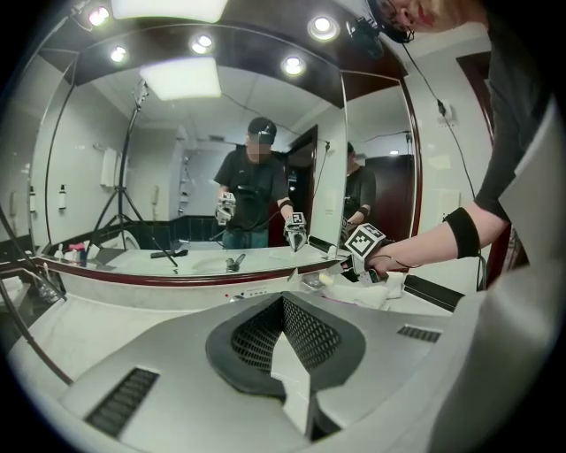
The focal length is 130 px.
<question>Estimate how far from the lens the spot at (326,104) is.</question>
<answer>Roughly 36.3 inches from the viewpoint.</answer>
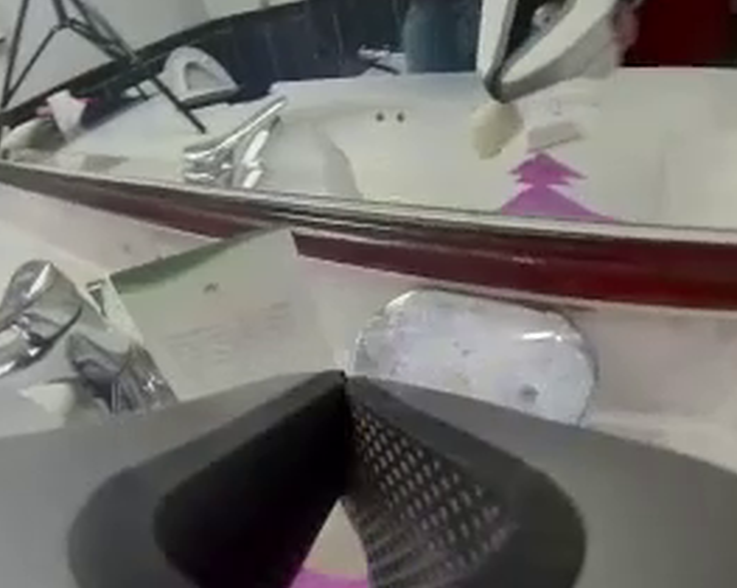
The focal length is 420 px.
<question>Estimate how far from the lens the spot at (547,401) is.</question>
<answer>Roughly 6.9 inches from the viewpoint.</answer>
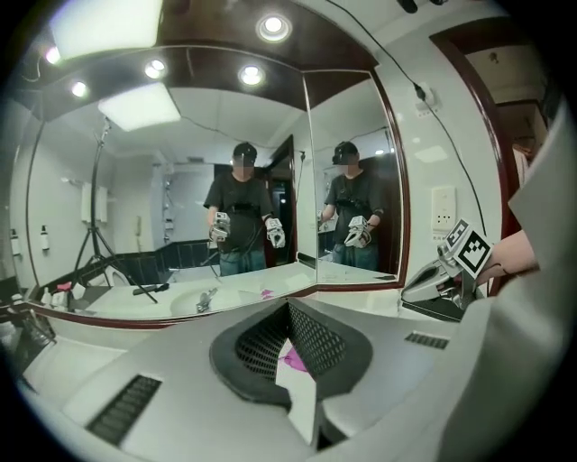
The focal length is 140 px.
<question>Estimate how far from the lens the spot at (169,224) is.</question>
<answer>Roughly 68.7 inches from the viewpoint.</answer>
